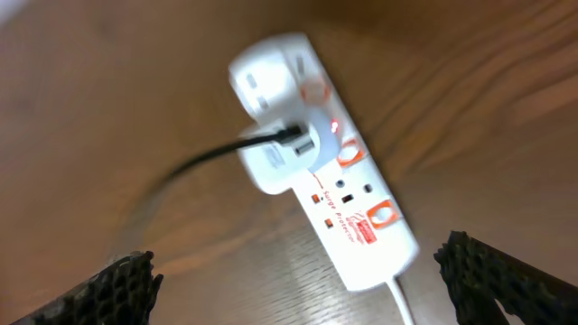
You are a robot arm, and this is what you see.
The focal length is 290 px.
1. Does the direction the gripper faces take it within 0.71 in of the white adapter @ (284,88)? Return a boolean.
false
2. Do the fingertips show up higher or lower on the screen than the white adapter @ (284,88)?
lower
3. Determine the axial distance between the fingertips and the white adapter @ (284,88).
0.153 m
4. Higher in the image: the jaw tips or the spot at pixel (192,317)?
the jaw tips
